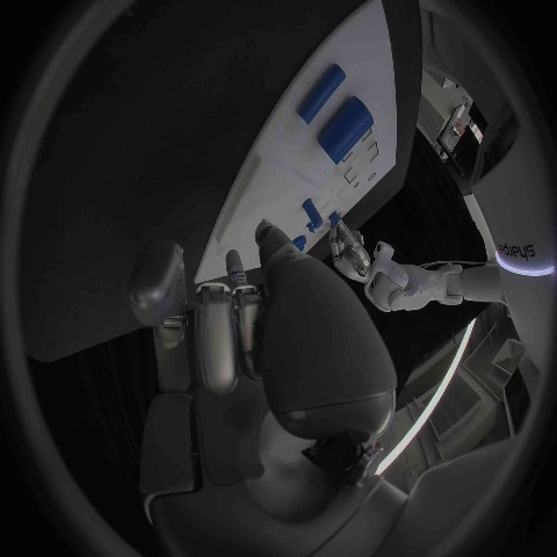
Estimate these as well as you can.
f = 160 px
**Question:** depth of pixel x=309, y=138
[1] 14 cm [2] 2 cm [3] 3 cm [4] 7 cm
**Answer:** 1

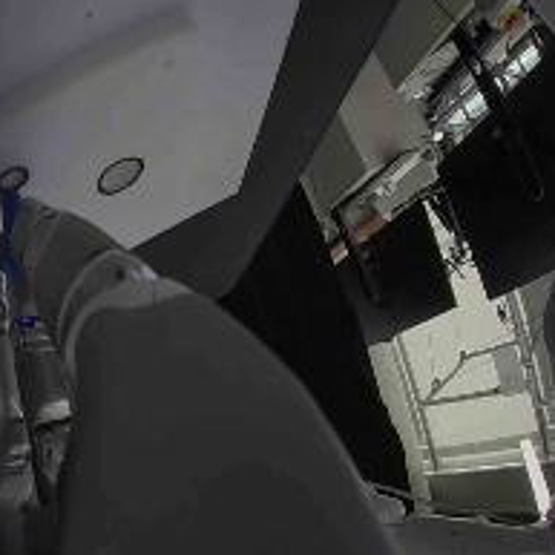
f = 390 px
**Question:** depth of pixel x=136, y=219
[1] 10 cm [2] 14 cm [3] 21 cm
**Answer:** 3

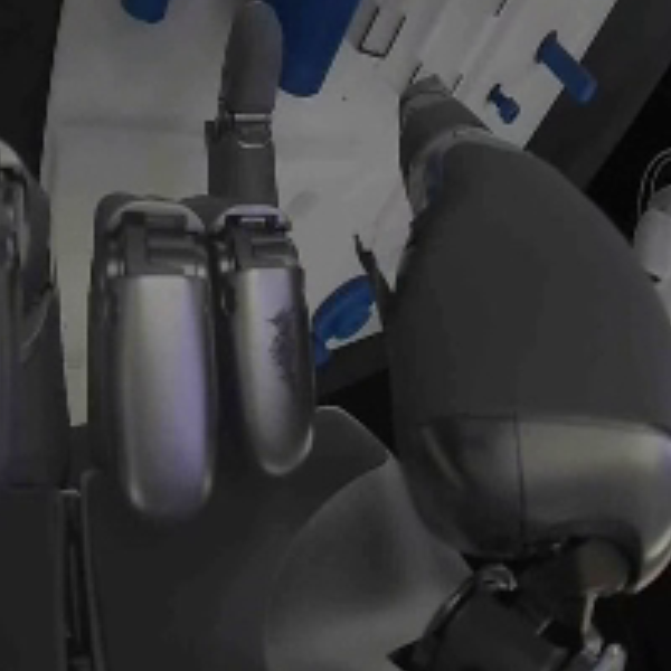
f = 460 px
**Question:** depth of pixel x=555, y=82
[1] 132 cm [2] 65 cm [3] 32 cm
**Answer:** 3

